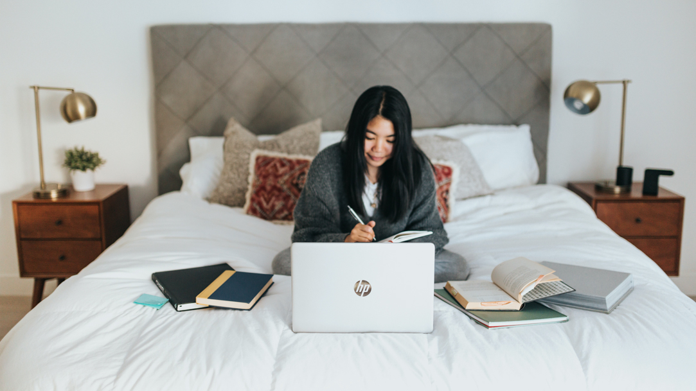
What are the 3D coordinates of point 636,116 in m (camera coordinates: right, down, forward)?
(1.61, -0.44, 2.75)

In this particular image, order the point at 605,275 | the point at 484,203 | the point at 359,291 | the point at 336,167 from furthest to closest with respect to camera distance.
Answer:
the point at 484,203, the point at 336,167, the point at 605,275, the point at 359,291

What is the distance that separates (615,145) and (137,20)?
108 inches

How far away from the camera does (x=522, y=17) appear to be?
2701 mm

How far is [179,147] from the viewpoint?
273cm

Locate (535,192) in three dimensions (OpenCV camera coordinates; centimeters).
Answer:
(91, -1, 239)

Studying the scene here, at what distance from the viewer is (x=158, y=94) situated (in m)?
2.68

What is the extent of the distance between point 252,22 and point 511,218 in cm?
170

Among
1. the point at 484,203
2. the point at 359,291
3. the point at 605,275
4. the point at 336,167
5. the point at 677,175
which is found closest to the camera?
the point at 359,291

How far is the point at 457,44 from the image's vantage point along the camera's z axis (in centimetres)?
268

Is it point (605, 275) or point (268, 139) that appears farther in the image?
point (268, 139)

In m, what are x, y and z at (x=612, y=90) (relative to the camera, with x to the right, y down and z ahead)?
(1.47, -0.59, 2.74)

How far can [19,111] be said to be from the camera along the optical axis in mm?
2676

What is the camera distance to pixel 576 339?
1065 millimetres

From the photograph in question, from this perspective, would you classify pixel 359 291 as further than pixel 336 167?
No

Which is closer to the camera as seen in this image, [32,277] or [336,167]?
[336,167]

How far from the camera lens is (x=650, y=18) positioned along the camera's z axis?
2.67 metres

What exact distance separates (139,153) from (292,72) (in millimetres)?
979

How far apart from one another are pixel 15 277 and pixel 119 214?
81 centimetres

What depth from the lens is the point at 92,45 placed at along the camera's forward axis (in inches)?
105

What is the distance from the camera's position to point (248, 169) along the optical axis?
238cm

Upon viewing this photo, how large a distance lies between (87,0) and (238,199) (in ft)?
4.57

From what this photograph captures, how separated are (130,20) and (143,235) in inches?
55.5
